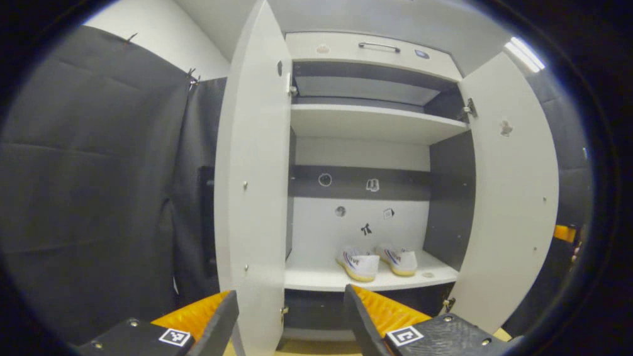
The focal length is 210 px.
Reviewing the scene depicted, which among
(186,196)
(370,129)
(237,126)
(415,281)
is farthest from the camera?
(186,196)

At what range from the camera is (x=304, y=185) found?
699mm

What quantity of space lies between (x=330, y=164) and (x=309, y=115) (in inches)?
10.35

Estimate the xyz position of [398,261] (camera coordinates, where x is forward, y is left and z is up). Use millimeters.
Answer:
(469, -230, -247)

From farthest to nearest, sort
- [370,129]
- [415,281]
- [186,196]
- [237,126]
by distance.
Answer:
1. [186,196]
2. [370,129]
3. [415,281]
4. [237,126]

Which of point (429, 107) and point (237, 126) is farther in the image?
point (429, 107)

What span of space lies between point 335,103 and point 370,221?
0.519 meters

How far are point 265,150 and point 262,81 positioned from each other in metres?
0.119

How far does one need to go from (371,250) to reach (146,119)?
3.964 feet

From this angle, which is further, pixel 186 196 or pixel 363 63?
pixel 186 196

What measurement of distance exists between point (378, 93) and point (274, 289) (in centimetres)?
75.6

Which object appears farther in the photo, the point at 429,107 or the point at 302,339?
the point at 429,107

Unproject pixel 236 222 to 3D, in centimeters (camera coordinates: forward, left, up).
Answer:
(18.9, 8.1, -5.2)

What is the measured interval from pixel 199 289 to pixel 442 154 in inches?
51.50

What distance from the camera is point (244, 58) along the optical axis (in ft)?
0.621

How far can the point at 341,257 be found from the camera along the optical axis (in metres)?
0.540

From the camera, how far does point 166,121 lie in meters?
0.799

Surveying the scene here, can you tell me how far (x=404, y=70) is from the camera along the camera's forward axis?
1.553 feet

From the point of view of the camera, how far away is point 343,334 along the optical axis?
43.8 centimetres

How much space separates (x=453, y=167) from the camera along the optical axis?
53.7 cm

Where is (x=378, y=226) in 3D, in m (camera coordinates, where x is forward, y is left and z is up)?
(0.695, -0.232, -0.195)

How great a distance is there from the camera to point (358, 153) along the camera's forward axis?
0.713 meters

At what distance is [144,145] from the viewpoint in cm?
67.0
